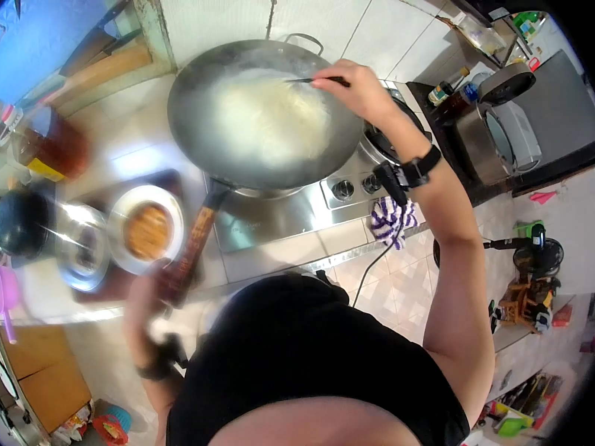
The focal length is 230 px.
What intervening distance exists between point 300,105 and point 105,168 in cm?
53.5

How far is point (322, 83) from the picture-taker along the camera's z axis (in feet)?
0.94

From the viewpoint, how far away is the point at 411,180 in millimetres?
283

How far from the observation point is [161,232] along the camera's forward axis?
1.424 ft

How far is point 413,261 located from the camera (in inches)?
61.20

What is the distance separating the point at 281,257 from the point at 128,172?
1.490 ft

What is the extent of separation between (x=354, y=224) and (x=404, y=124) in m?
0.36

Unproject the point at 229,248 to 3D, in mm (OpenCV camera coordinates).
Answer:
(-155, 58, 501)

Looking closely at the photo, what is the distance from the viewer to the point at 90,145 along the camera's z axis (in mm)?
421

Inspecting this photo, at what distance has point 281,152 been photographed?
1.428ft

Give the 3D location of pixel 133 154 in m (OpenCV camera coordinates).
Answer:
(-0.437, -0.191, 0.476)

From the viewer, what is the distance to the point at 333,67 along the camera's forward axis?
0.868 feet

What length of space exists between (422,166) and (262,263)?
386 millimetres

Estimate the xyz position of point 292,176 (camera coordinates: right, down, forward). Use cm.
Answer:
(-0.7, -7.2, 35.3)

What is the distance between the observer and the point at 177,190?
47.8cm

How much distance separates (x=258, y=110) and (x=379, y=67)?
565mm

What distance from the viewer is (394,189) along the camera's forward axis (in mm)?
317
